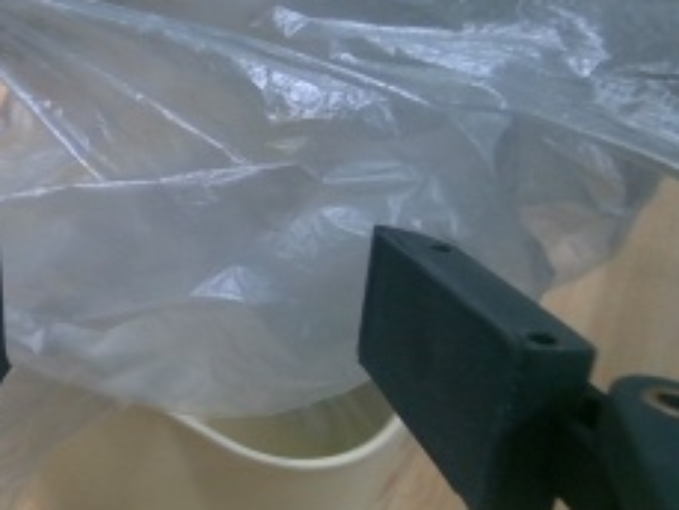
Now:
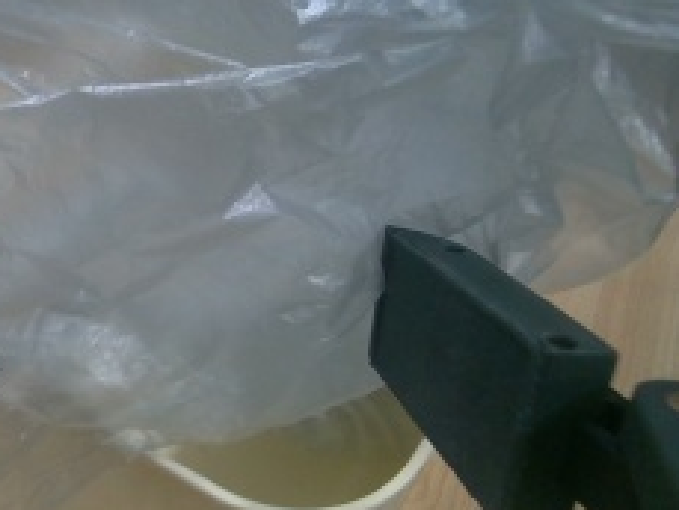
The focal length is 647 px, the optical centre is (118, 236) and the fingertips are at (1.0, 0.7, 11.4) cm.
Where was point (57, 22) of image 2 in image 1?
[84, 69]
